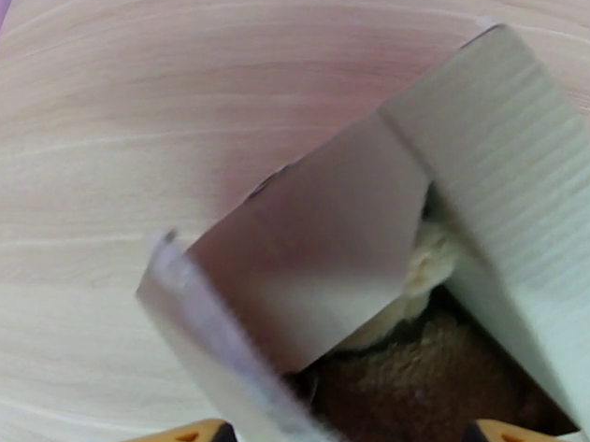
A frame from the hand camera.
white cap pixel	No white cap in view
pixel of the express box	(x=527, y=199)
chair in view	No
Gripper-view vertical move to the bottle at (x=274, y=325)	No bottle in view
